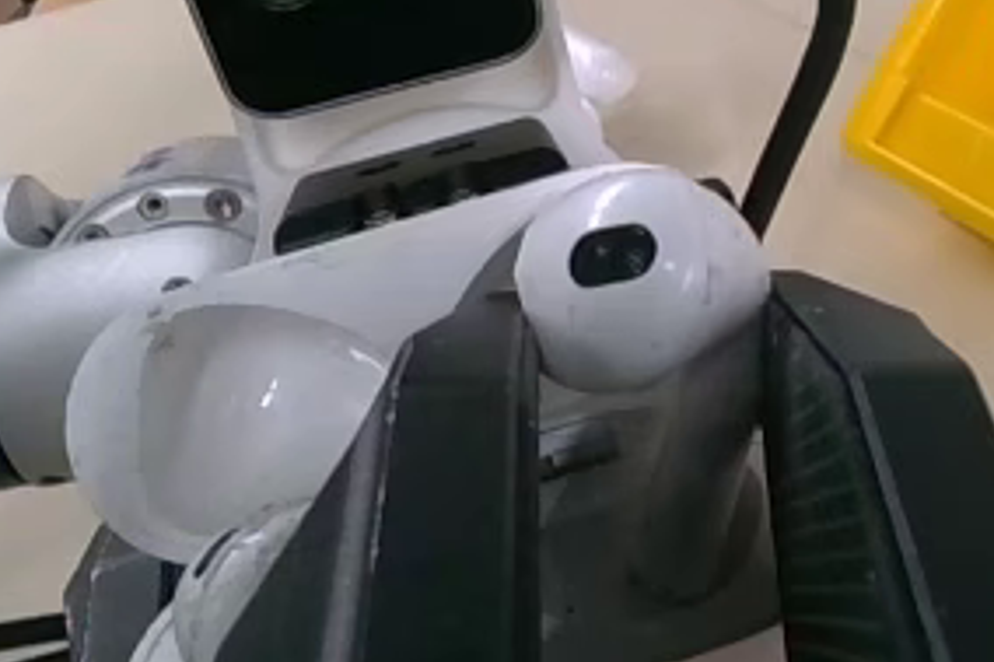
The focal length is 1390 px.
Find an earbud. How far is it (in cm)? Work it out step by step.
Position in the image: (631, 267)
Edge pixels: (589, 183), (680, 365)
Size in pixels = √((680 − 589)² + (365 − 183)²) = 203 px
True size ≈ 1.4 cm
Distance = focal length × true size / size in pixels = 1390 × 1.4 / 203 = 9.6 cm
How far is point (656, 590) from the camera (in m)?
0.104
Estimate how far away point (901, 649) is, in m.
0.063
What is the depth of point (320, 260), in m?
0.141
